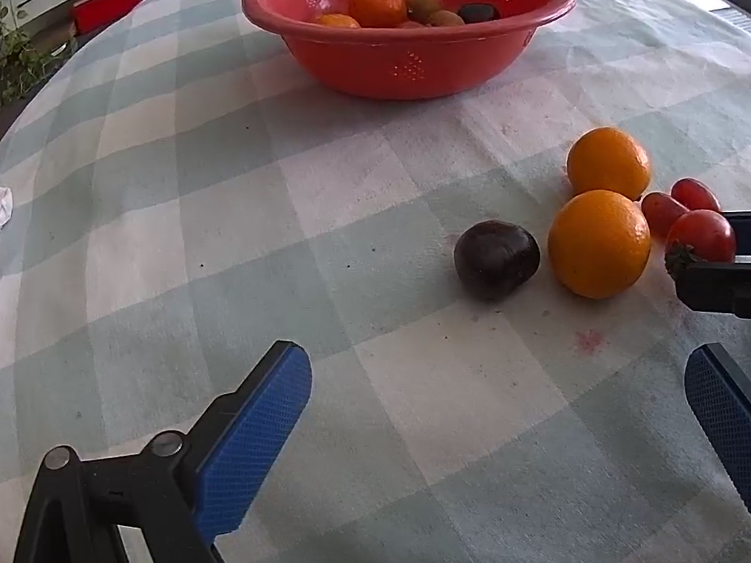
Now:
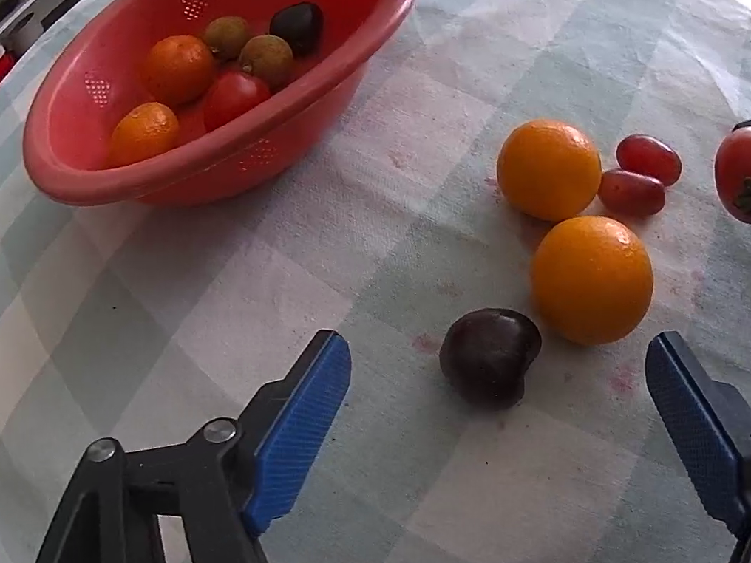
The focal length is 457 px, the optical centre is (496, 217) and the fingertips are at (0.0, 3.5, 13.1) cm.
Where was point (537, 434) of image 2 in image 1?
[497, 338]
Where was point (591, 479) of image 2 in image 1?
[518, 397]
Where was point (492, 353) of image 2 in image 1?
[499, 250]
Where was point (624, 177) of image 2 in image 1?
[666, 200]
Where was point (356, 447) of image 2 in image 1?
[359, 277]
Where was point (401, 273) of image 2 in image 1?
[465, 192]
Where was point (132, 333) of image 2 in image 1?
[249, 147]
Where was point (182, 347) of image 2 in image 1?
[282, 168]
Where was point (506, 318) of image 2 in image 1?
[522, 234]
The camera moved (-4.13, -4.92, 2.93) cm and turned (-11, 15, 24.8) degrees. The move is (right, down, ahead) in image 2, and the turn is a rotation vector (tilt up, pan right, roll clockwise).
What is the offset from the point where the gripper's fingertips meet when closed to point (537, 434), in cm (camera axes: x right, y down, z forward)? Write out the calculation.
In image 1: (497, 338)
Lens distortion: too large to triangulate
Depth ≈ 13.0 cm
Right of the camera ≈ 1.3 cm
Down from the camera ≈ 6.7 cm
Offset = (right, down, depth) − fingertips = (1.3, 6.7, 13.0) − (0.0, 3.5, 13.1) = (1.3, 3.2, -0.1) cm
If I closed now, would that point be between the fingertips? no
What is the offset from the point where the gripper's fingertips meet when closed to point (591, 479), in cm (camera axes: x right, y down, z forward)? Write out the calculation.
In image 1: (518, 397)
Lens distortion: too large to triangulate
Depth ≈ 12.2 cm
Right of the camera ≈ 2.9 cm
Down from the camera ≈ 8.1 cm
Offset = (right, down, depth) − fingertips = (2.9, 8.1, 12.2) − (0.0, 3.5, 13.1) = (2.9, 4.6, -0.9) cm
If I closed now, would that point be between the fingertips? no
